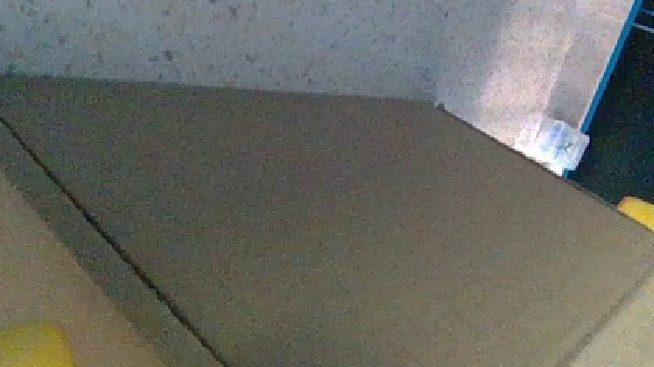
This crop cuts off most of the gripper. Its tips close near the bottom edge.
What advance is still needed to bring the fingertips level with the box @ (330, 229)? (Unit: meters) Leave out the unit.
0.074
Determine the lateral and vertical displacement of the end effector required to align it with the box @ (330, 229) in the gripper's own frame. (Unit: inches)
left: 0.4 and down: 1.2
